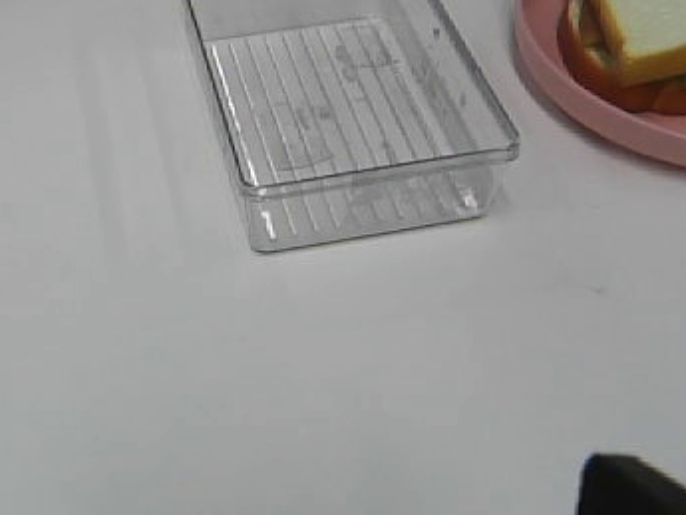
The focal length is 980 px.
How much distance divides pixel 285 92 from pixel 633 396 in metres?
0.248

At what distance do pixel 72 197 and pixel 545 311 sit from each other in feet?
0.781

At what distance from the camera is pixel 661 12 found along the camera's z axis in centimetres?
53.2

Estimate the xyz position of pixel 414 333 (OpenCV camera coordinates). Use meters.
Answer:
(0.032, 0.034, 0.450)

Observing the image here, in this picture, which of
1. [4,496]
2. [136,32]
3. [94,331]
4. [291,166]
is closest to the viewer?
[4,496]

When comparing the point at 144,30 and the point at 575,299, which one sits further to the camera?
the point at 144,30

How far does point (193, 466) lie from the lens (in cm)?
39.5

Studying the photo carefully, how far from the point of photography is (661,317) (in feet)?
1.530

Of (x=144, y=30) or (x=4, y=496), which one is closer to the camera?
(x=4, y=496)

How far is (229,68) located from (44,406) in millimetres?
244

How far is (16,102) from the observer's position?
53.6 centimetres

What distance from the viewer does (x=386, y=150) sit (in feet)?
1.735

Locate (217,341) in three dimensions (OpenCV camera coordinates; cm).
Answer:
(-5.6, 3.8, 43.8)

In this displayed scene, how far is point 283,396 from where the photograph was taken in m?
0.421

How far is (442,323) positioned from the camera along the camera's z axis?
1.492 feet

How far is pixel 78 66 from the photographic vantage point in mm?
560

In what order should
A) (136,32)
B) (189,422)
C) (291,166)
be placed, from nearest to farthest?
(189,422) → (291,166) → (136,32)

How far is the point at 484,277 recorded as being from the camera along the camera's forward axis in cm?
47.6

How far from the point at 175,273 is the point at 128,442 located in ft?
0.309

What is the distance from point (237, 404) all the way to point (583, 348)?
156 mm

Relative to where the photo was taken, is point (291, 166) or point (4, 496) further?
point (291, 166)

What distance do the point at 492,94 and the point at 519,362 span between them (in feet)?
0.430

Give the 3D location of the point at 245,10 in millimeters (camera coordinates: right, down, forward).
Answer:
(-58, -146, 581)
